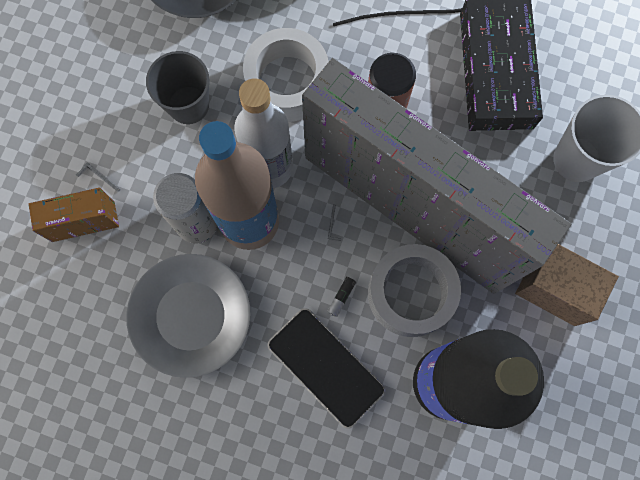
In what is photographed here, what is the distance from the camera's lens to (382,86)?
0.81 m

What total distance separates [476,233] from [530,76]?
0.28 metres

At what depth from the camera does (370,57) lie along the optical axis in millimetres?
960

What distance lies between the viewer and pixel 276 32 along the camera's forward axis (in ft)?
3.00

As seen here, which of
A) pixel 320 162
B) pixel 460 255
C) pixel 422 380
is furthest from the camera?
pixel 320 162

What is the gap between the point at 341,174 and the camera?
2.898 ft

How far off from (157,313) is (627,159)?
58.8 centimetres

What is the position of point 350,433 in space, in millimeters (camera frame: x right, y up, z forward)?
(36, -231, 857)

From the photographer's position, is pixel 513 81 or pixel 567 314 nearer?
pixel 567 314

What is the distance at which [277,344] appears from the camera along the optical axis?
87.1 cm

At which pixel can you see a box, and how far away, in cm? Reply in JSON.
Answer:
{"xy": [73, 215], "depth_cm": 84.6}

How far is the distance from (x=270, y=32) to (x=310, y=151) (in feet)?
0.55

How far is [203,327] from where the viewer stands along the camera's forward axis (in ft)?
2.88

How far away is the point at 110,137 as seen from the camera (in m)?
0.94

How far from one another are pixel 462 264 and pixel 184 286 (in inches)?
13.51

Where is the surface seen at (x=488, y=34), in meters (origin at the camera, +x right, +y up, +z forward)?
(0.217, 0.265, 0.923)

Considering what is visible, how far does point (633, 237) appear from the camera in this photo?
909mm

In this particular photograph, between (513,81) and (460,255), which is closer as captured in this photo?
(460,255)
